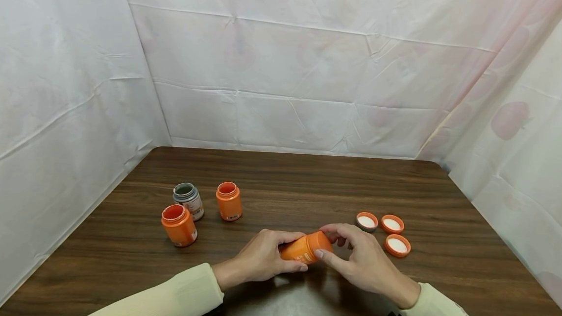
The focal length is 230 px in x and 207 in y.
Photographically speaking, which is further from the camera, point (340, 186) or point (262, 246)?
point (340, 186)

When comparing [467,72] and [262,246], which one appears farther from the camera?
[467,72]

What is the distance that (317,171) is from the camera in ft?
2.36

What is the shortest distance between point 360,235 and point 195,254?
1.131 feet

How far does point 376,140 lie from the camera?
2.433 feet

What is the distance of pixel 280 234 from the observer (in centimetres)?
41.6

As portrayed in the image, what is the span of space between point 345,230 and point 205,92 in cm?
55.6

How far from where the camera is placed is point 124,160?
2.219 feet

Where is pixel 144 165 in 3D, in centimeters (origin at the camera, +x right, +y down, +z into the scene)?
(-43.0, 2.4, 73.3)

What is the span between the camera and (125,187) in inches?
25.71

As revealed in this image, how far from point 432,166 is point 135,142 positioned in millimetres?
967

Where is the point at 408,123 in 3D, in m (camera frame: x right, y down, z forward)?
(0.399, -0.121, 0.698)

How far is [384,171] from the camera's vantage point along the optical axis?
0.73m

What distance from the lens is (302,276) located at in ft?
1.50

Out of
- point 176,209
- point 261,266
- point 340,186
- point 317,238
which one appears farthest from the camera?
point 340,186

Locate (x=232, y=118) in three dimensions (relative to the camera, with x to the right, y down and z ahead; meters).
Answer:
(-0.153, -0.141, 0.722)

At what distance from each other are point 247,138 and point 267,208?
0.29 metres

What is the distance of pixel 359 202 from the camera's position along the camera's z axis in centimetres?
61.8

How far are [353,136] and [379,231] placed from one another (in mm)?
332

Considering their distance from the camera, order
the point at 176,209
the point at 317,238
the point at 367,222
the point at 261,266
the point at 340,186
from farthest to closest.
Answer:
the point at 340,186 → the point at 367,222 → the point at 176,209 → the point at 317,238 → the point at 261,266

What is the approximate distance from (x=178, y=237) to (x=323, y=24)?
24.21 inches

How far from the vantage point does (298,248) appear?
1.386 ft
